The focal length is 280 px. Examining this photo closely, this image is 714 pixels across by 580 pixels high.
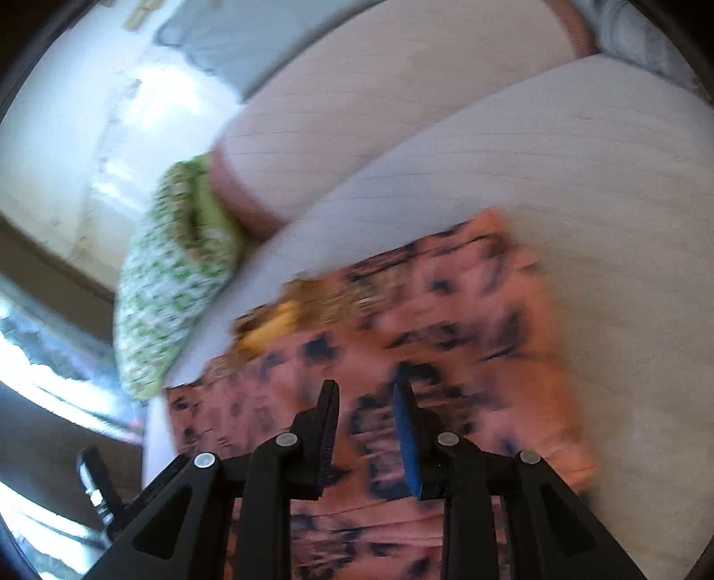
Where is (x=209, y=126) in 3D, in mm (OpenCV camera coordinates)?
(-413, -509, 524)

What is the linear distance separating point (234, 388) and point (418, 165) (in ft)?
1.064

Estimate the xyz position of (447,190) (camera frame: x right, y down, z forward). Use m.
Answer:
(0.081, -0.118, 0.233)

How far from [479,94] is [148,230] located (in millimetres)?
634

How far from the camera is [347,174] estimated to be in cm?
39.5

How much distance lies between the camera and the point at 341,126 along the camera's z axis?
0.343m

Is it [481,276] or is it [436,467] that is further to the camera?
[481,276]

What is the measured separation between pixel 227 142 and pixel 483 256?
500 millimetres

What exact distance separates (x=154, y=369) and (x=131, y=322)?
0.119 m

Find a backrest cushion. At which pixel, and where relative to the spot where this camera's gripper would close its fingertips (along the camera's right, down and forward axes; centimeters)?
(379,112), offset (2.6, -33.5, 19.4)

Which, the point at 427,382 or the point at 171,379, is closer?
the point at 427,382

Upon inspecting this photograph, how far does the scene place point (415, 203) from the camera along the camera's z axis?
253mm

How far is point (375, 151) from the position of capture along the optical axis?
0.368 metres

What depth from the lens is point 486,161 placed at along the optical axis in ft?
0.715

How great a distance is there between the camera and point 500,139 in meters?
0.220

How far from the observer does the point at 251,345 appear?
0.289 meters

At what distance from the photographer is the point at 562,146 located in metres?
0.166

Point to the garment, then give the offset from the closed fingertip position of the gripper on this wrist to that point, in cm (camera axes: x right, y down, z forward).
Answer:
(446, 321), offset (4.9, -3.2, 2.6)

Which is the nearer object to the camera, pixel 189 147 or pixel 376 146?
pixel 376 146
